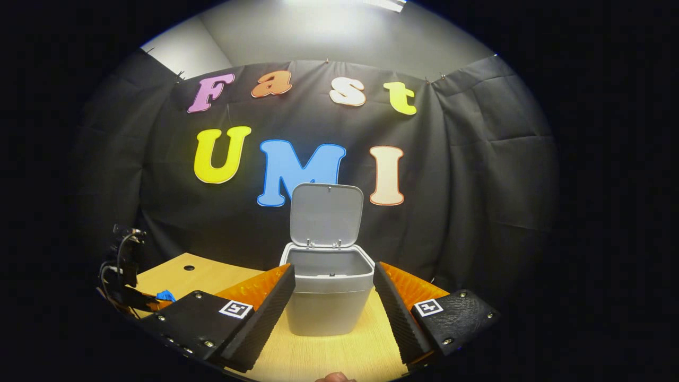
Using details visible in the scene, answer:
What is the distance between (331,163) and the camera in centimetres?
67.5

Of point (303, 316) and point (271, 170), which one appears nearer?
point (303, 316)

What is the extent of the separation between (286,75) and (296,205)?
0.802 m

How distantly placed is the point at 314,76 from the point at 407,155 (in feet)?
2.186

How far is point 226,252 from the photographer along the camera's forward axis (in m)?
0.627

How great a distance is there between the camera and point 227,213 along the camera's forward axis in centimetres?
62.4

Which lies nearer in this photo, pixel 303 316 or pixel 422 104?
pixel 303 316

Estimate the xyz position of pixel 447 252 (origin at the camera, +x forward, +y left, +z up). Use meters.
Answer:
(0.672, -0.570, -0.330)

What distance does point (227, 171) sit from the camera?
0.620 m

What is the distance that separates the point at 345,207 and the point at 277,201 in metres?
0.320

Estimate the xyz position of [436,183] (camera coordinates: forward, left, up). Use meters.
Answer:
(0.722, -0.497, 0.062)

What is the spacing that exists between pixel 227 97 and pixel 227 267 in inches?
37.10

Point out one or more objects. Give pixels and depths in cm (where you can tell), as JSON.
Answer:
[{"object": "paper", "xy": [165, 295]}, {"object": "bin", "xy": [328, 297], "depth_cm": 27.1}]

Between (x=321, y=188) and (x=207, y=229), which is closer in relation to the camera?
(x=321, y=188)

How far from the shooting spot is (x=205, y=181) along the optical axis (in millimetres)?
601

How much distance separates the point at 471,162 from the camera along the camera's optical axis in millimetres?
598

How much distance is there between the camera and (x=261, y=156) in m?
0.641

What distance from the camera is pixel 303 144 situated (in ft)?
2.190
